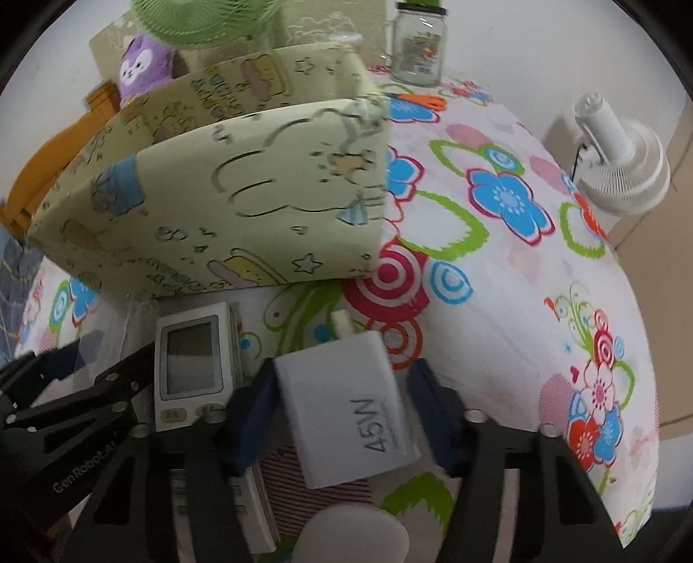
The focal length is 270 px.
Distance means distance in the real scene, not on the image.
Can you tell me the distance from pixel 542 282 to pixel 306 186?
156mm

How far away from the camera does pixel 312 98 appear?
0.165m

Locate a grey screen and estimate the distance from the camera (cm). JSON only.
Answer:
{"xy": [195, 368], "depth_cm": 10.5}

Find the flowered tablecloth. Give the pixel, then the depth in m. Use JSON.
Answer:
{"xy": [520, 303], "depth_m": 0.135}

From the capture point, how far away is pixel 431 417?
84 mm

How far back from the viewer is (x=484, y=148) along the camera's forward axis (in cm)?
20.9

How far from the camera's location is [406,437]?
0.285 ft

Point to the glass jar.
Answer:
(418, 48)

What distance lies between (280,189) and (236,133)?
0.085ft

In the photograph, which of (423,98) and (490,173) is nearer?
(490,173)

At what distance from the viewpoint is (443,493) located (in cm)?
9.4

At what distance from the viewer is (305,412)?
0.094 metres

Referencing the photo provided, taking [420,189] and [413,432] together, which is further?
[420,189]

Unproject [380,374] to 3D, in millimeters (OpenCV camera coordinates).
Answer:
(14, 30, 99)

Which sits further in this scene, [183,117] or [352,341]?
[183,117]

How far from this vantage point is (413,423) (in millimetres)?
112

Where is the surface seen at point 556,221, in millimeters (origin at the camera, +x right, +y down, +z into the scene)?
(178, -63, 165)

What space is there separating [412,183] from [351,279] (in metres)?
0.095

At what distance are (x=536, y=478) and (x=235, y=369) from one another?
0.125m

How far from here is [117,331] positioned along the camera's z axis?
0.139m
